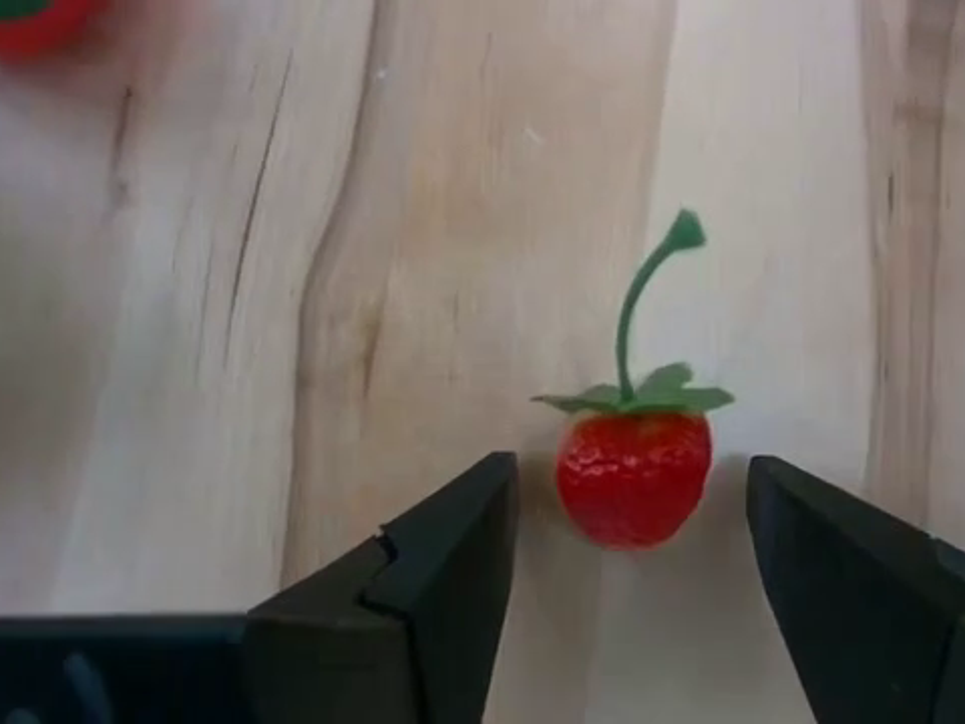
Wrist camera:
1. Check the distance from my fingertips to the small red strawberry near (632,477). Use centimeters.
1.6 centimeters.
